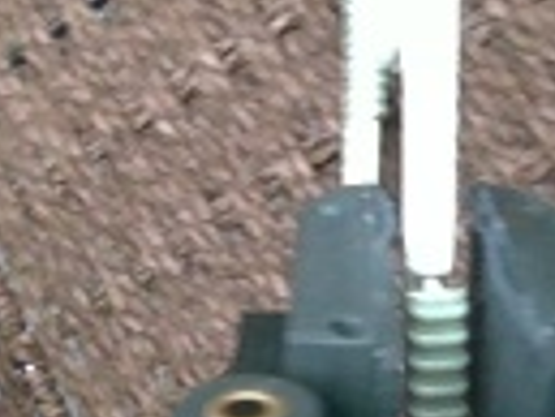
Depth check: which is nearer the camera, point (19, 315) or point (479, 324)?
point (479, 324)

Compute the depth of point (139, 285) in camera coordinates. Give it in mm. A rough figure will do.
190 millimetres

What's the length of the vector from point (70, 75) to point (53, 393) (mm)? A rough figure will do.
66 millimetres

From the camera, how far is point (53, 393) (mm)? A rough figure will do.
194 millimetres

